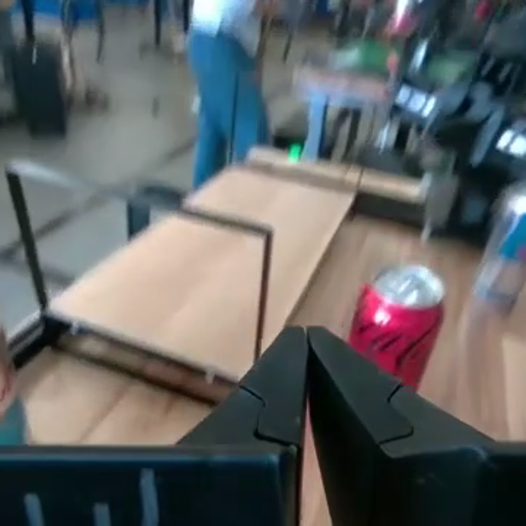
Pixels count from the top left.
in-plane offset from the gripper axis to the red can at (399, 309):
right by 8.4 cm, down by 8.6 cm
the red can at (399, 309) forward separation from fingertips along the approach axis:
20.7 cm
